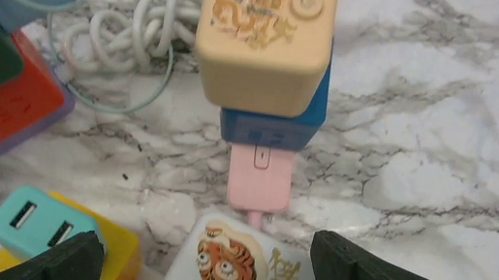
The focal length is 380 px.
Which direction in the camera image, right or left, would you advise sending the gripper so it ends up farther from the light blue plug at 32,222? Right.
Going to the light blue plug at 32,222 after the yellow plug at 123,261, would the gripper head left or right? Left.
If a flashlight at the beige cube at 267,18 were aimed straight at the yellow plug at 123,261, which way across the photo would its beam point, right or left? Left.
